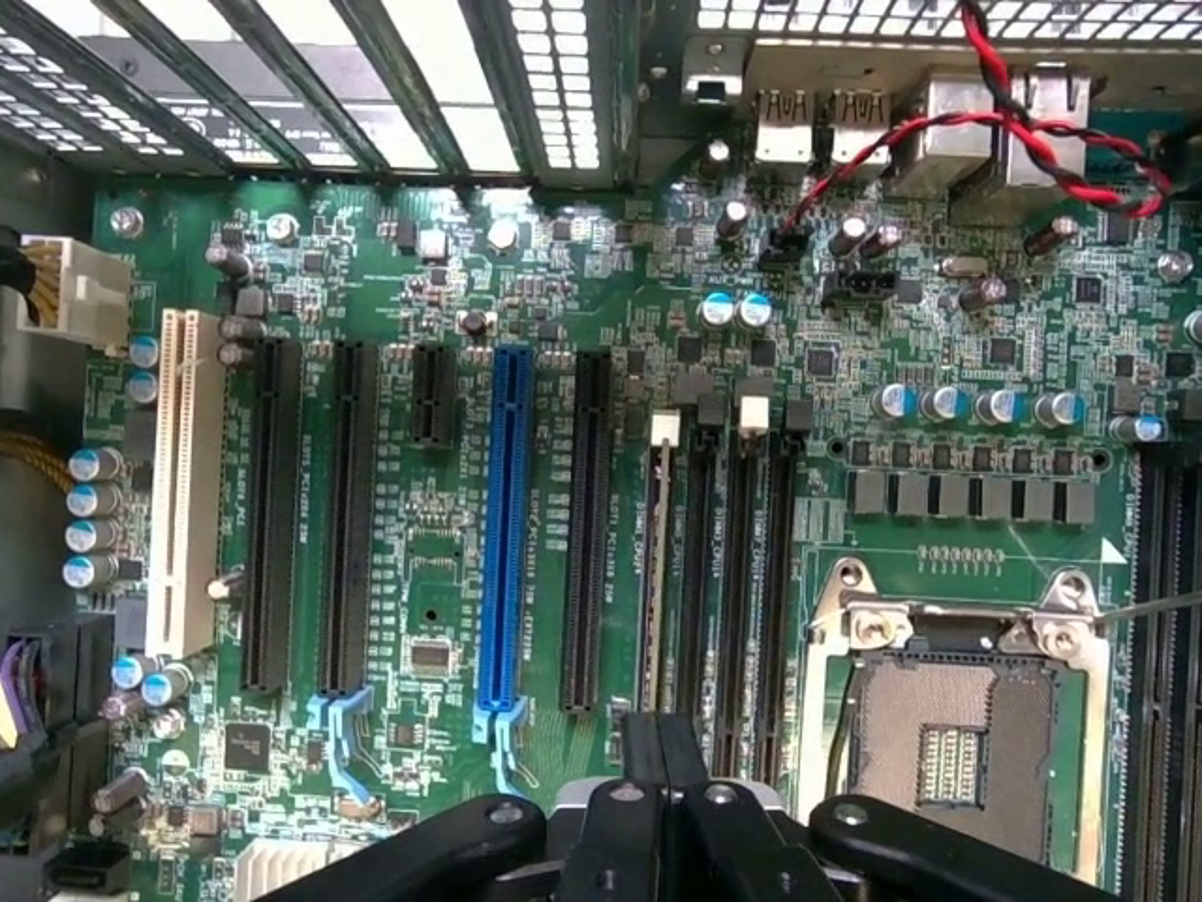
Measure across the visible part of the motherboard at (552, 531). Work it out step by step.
Actual span ≈ 26.6 cm
Opposite edges: (112, 539), (1138, 522)
Span in the image = √((1138 − 112)² + (539 − 522)²) = 1026 px
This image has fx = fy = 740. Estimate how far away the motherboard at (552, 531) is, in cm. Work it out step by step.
Distance from the camera = focal length × actual span / span in the image = 740 × 26.6 / 1026 = 19.2 cm
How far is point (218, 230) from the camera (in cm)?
19.4
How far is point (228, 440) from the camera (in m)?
0.19
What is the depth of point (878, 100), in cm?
17.3
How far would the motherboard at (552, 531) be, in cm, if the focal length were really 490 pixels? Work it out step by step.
Distance from the camera = focal length × actual span / span in the image = 490 × 26.6 / 1026 = 12.7 cm
